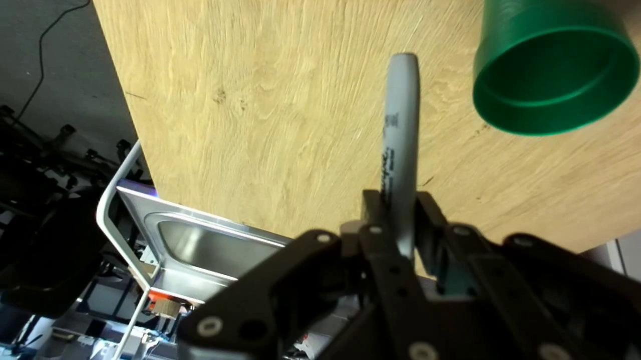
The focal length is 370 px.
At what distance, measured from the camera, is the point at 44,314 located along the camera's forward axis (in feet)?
8.236

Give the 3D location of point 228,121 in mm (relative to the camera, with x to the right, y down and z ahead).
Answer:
(-116, -73, 446)

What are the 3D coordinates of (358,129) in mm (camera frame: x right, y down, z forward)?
(38, -57, 409)

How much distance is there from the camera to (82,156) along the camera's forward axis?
9.219 ft

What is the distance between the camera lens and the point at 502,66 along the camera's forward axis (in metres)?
0.217

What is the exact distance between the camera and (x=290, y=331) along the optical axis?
10.4cm

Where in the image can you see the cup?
[515,30]

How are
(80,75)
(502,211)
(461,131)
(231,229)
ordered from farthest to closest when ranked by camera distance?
1. (80,75)
2. (231,229)
3. (502,211)
4. (461,131)

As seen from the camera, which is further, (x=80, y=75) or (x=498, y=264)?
(x=80, y=75)

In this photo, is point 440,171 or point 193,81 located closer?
point 193,81

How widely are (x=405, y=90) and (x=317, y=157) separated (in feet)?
1.061

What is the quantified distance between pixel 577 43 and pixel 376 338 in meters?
0.197

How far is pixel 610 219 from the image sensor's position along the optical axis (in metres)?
0.440

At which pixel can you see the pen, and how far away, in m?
[401,115], 0.148 m

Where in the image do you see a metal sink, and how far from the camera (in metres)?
(215, 245), 0.882 metres

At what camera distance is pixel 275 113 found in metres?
0.415

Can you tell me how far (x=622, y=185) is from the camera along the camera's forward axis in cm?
39.0

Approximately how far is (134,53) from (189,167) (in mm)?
210

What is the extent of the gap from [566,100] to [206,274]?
1066 millimetres

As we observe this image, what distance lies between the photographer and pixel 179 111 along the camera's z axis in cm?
45.3
